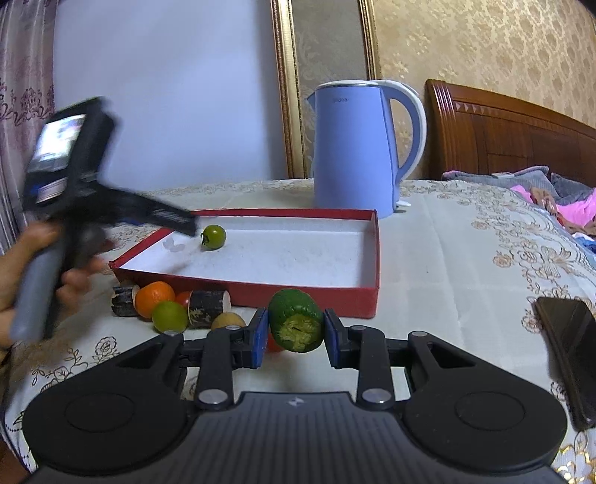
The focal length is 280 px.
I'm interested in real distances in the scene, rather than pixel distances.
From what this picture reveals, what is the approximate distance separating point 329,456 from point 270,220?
397 mm

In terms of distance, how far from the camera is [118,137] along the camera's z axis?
1.081m

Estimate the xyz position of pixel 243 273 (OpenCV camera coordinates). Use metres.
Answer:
(-0.062, 0.029, 0.327)

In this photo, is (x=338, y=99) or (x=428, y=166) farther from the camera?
(x=428, y=166)

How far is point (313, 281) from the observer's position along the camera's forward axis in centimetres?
29.8

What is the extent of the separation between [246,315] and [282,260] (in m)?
0.104

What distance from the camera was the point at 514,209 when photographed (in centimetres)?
43.8

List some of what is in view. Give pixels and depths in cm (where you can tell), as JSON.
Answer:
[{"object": "blue kettle", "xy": [358, 149], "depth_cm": 41.1}, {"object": "tray", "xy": [315, 293]}, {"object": "brown fruit", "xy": [228, 321]}, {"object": "black phone", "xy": [570, 350]}, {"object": "green pepper", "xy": [296, 321], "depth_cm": 12.7}]

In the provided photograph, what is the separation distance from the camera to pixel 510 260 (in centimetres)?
28.6

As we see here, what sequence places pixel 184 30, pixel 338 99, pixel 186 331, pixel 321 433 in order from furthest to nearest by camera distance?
pixel 184 30, pixel 338 99, pixel 186 331, pixel 321 433

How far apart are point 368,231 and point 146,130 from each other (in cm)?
118.0

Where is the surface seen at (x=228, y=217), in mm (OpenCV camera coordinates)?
(-110, -50, 443)

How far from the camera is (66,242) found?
0.518 ft

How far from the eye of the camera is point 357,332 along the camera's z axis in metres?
0.097

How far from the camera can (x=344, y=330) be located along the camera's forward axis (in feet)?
0.341

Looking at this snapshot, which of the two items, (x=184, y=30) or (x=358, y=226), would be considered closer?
(x=358, y=226)

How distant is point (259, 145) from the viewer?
1135 mm

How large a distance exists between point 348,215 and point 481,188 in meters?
0.463
